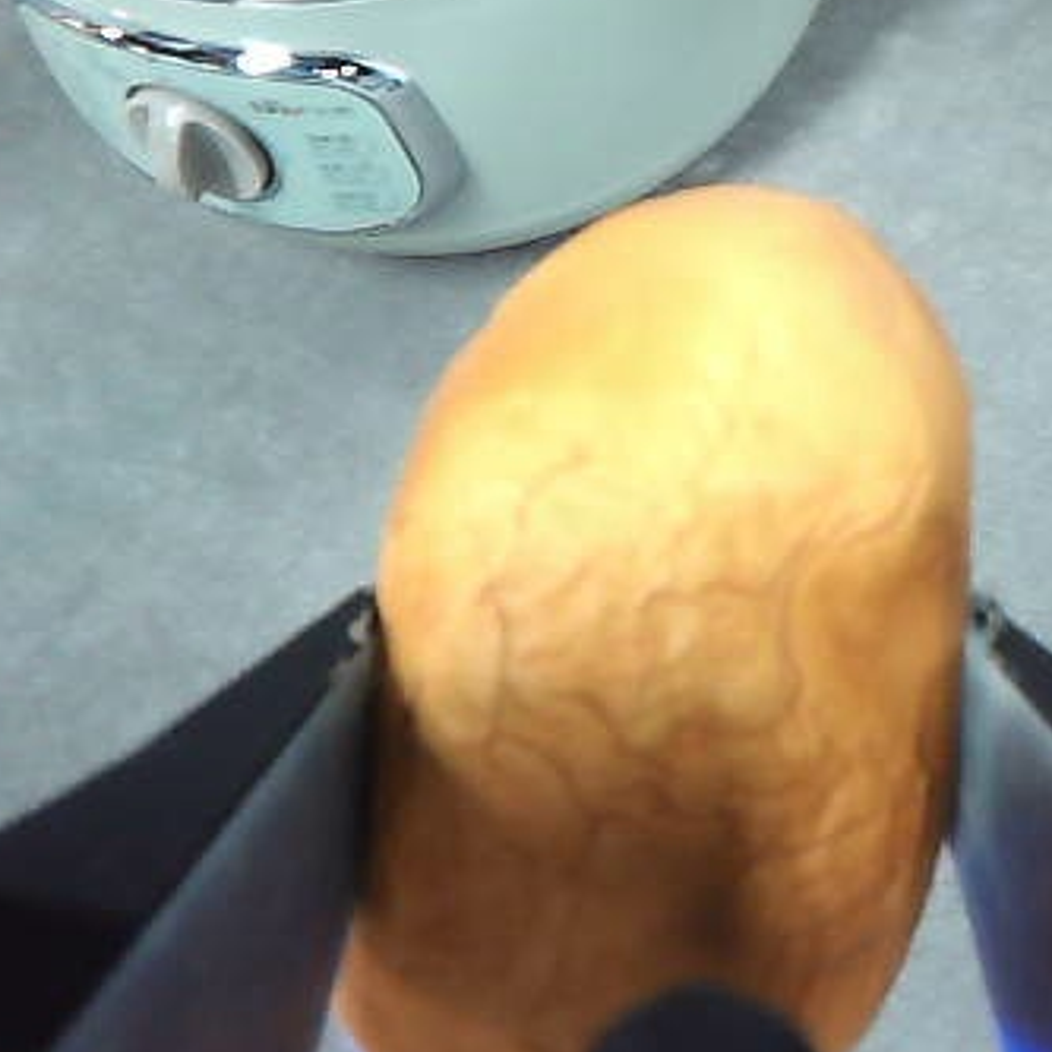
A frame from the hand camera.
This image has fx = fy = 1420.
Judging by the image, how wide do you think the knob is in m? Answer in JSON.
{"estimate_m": 0.040}
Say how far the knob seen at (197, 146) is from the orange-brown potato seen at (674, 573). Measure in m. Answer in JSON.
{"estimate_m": 0.296}
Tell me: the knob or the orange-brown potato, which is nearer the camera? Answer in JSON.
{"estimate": "orange-brown potato"}
